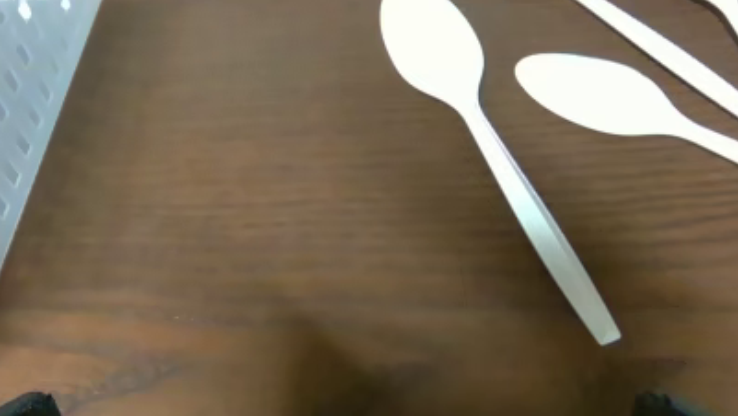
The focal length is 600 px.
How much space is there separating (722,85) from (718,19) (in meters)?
0.040

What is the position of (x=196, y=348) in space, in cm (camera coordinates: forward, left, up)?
(19.4, 5.7, -4.7)

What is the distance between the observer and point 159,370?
190mm

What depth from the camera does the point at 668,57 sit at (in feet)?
0.839

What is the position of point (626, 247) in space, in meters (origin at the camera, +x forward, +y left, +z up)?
(0.210, -0.088, -0.014)

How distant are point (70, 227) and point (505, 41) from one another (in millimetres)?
194

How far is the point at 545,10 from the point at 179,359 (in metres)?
0.214

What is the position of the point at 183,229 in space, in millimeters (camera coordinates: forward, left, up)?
(218, 69, -8)

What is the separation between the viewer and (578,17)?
0.887 feet

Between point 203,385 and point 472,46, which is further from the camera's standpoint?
point 472,46

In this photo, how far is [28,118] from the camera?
0.226m

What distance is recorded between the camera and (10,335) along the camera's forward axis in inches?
7.76

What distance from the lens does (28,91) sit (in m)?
0.226

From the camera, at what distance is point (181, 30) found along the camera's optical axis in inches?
10.77

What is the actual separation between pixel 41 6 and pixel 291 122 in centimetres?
11.1

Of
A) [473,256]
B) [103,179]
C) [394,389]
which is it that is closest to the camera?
[394,389]

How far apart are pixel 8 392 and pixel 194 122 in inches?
4.76

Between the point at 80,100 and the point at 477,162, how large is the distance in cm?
17.1

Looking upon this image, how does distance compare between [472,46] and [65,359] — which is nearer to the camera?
[65,359]

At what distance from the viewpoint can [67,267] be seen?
0.690 ft

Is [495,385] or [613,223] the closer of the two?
[495,385]

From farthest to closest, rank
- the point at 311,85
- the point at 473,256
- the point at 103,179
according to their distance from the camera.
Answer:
the point at 311,85, the point at 103,179, the point at 473,256

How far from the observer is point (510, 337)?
194 millimetres
